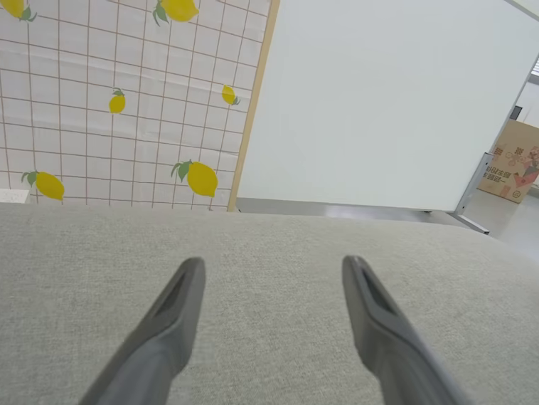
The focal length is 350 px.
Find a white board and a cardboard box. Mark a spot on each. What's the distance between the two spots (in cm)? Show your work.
White board: pixel (394, 79), depth ≈ 106.8 cm
Cardboard box: pixel (527, 144), depth ≈ 208.5 cm
Offset across the image ≈ 123.7 cm
Depth offset = 208.5 - 106.8 = 101.7 cm
Distance = √(offset across the image² + depth offset²) = √(123.7² + 101.7²) = 160.1 cm
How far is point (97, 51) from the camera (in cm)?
64.8
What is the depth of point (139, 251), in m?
0.27
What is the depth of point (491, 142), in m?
1.39
